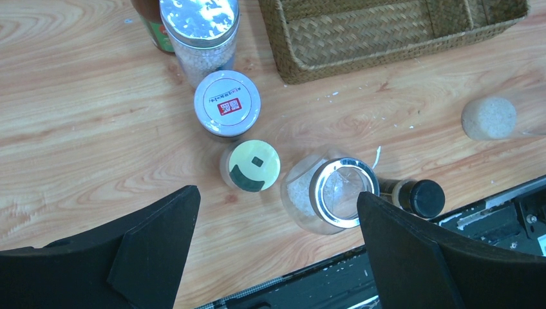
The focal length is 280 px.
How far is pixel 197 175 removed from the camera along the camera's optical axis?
34.1 cm

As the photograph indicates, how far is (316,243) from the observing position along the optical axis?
369 millimetres

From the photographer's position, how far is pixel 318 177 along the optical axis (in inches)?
10.56

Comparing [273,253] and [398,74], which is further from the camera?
[398,74]

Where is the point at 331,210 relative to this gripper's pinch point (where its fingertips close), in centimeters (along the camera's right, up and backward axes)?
(5.3, -3.3, -12.1)

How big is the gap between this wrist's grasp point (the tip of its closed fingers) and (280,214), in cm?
21.9

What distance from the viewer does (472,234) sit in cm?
41.9

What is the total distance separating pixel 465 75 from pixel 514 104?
3.90 inches

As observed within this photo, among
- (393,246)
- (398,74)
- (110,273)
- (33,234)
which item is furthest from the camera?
(398,74)

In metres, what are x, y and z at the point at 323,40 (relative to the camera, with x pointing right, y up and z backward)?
(0.062, 0.159, -0.377)

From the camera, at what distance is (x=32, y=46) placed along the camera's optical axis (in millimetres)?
308

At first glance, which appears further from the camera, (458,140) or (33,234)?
(458,140)

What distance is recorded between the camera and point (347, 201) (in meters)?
0.272

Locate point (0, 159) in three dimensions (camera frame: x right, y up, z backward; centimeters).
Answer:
(-30.2, -0.3, -30.0)

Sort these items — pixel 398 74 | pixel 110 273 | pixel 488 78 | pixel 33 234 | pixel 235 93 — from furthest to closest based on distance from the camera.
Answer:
pixel 488 78 > pixel 398 74 > pixel 33 234 > pixel 235 93 > pixel 110 273

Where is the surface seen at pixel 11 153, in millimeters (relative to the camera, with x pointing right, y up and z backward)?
(-293, 4, -302)

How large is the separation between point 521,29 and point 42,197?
0.721 m

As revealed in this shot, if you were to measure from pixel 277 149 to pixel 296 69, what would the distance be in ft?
0.343

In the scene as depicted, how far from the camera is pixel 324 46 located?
1.236 feet

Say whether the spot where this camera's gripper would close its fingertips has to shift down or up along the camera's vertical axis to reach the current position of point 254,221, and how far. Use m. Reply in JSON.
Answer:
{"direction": "down", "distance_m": 0.062}

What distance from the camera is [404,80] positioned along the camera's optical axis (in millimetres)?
402

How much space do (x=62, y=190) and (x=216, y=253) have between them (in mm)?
189

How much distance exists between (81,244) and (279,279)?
1.067 feet

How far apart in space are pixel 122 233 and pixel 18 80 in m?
0.346

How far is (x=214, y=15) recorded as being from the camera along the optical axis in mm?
201

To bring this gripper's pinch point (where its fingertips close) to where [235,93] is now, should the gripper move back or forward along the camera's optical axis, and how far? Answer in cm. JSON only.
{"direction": "forward", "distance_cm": 10.8}
